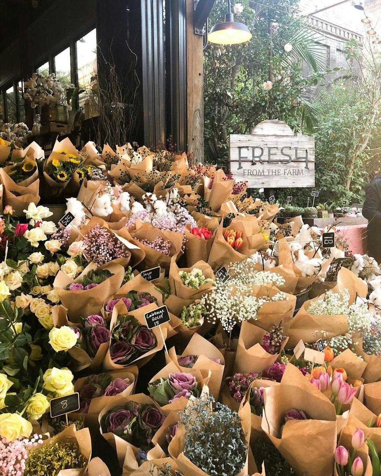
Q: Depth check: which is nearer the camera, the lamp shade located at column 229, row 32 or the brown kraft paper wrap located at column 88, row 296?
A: The brown kraft paper wrap
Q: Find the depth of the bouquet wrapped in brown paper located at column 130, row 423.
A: 1.79m
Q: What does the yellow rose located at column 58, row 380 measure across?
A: 0.09m
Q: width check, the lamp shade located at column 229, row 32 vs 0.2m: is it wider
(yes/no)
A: Yes
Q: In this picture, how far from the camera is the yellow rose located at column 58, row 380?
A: 1.79m
